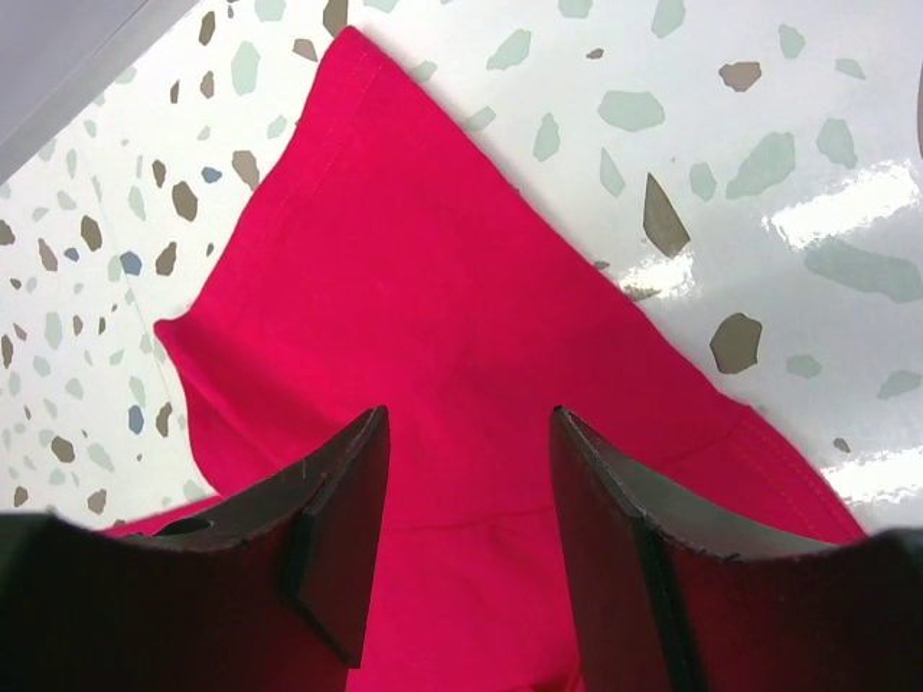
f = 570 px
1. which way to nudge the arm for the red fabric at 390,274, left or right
left
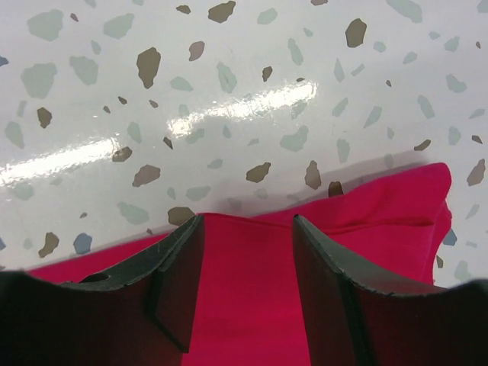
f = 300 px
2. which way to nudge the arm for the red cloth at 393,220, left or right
right
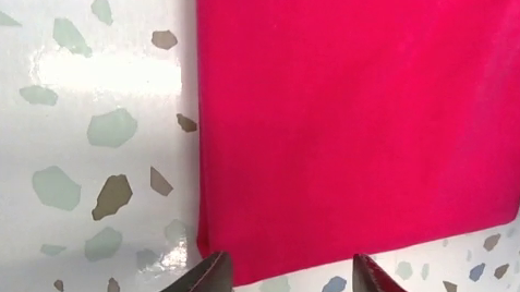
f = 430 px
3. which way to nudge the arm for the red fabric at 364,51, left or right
right
